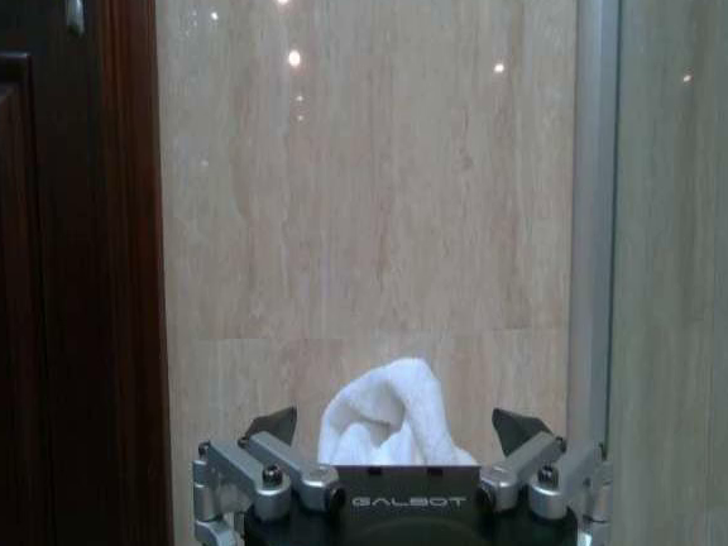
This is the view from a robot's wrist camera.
Estimate the distance between the camera and the spot at pixel (559, 113). I need it in inches. No need to be exact. Tell me briefly.
20 inches from the camera.

Of the spot at pixel (32, 383) and the spot at pixel (248, 263), which has the smaller depth? Tell me briefly.
The closer one is the spot at pixel (248, 263).

camera to the spot at pixel (223, 95) distance pls
I need it in inches. No need to be exact. Tell me briefly.
Roughly 19 inches from the viewpoint.

Need depth of the spot at pixel (522, 33) from the camera. I need it in inches. No need to be exact. Tell me briefly.
It's 20 inches away.

Camera distance of the spot at pixel (459, 392)? I need it in inches. No need to be exact. Tell me briefly.
Estimated at 20 inches.

At what distance from the camera does the spot at pixel (242, 12) appear? I need it in inches. No need to be exact. Tell me briefly.
That's 18 inches.

